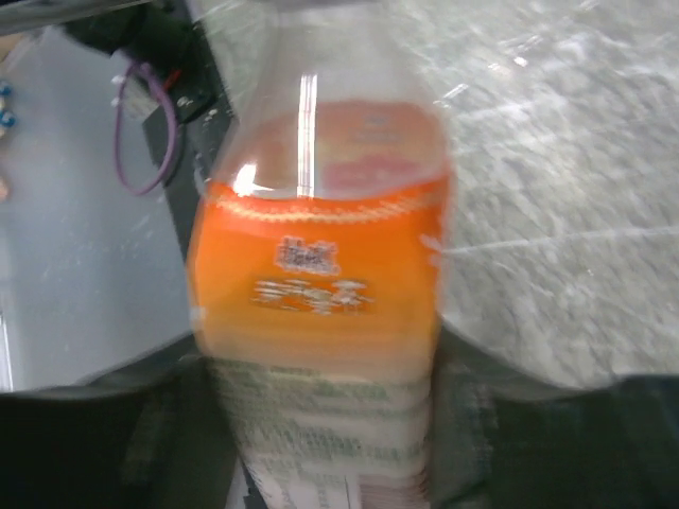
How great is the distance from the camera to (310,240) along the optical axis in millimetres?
102

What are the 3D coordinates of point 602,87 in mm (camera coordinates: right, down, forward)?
(178, -115, 287)

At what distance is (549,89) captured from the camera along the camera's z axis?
30.4 centimetres

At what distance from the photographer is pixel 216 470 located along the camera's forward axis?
8.7 centimetres

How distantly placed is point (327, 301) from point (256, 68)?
0.415m

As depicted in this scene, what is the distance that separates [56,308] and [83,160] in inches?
8.09

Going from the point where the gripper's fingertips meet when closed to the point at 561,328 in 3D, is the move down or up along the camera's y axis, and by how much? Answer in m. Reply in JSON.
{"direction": "down", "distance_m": 0.033}

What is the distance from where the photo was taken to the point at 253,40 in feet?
1.480

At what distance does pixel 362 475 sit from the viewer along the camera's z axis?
102 mm

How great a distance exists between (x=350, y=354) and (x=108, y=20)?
0.461m

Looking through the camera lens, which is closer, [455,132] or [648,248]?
[648,248]

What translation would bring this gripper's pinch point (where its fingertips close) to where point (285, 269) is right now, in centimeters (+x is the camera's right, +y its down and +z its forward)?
(-0.9, -1.4, -4.9)

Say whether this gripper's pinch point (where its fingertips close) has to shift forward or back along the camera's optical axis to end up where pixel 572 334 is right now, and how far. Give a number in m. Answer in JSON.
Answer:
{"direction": "forward", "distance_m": 0.130}

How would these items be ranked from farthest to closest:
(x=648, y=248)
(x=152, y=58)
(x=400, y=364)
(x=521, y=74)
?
(x=152, y=58) → (x=521, y=74) → (x=648, y=248) → (x=400, y=364)

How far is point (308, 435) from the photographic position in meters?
0.099

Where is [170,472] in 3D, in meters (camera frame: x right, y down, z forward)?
(-0.029, 0.035, 0.067)

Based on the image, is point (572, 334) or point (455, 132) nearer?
point (572, 334)

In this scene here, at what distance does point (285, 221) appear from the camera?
0.104 metres

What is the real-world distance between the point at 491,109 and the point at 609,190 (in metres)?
0.104

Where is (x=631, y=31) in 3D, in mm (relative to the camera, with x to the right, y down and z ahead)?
(195, -152, 283)

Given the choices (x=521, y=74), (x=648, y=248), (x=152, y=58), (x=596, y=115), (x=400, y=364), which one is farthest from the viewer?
(x=152, y=58)

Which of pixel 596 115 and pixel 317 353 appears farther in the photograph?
pixel 596 115

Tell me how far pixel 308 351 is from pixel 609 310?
25.2 cm

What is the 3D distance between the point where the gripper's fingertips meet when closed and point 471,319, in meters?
0.191

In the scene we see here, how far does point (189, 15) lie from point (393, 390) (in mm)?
554

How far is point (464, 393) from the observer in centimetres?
6.3

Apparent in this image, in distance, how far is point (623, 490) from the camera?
2.8 centimetres
